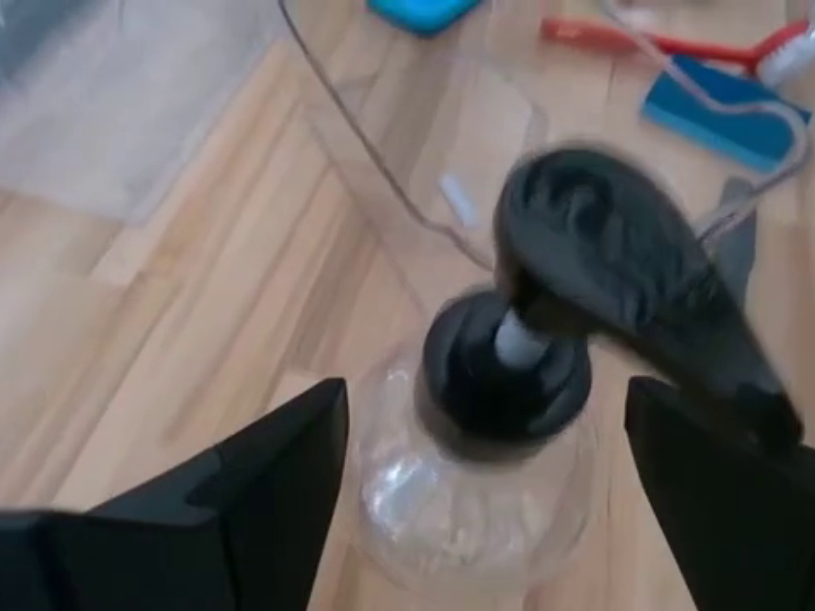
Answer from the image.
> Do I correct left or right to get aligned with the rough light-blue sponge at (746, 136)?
right
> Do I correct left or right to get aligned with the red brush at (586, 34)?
right
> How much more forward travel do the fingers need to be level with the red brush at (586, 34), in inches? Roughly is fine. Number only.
14
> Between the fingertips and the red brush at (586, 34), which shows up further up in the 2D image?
the red brush at (586, 34)
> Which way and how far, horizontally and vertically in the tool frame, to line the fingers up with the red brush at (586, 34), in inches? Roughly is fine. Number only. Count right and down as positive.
(4, -4)
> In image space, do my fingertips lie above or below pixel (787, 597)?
above
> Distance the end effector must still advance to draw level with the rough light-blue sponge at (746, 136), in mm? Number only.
293
